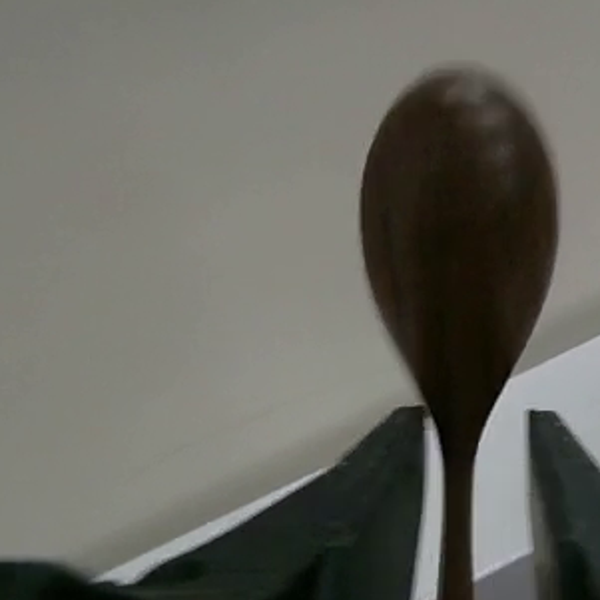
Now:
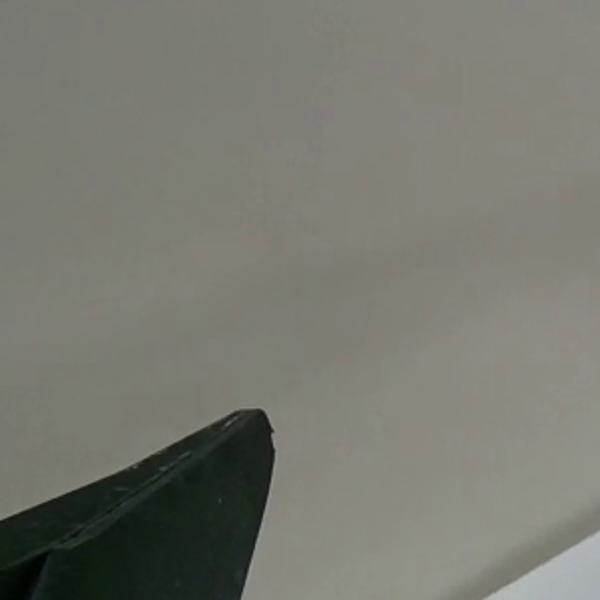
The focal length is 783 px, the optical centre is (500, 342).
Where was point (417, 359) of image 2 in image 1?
[302, 40]
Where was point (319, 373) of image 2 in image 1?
[107, 32]
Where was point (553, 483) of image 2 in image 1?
hidden
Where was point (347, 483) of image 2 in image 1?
[174, 244]
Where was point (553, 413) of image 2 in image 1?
hidden
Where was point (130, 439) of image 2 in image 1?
out of view
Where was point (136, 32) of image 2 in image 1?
out of view
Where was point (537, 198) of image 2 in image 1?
out of view
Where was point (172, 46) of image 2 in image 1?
out of view
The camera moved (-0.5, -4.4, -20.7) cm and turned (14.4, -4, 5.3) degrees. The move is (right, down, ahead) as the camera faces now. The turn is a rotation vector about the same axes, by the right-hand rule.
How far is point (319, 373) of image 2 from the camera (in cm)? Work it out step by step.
In image 1: (107, 32)
Lens distortion: small
With the camera's turn undone = (107, 32) rotated by (-14.4, 4, -5.3) degrees = (178, 280)
Disparity in x = 178 - 319 = -141 px
Pixels from centre = 178 - 500 = -322 px
Depth = (focal length · move right - pixels from centre · move ahead) / disparity = (783 · (-0.5) - (-322) · (-20.7)) / (-141) = (-391.5 - 6665.4) / (-141) = -7056.9 / (-141) = 50.0 cm
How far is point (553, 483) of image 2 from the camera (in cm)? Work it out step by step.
In image 1: hidden, so can't triangulate
Depth ≈ 63.9 cm
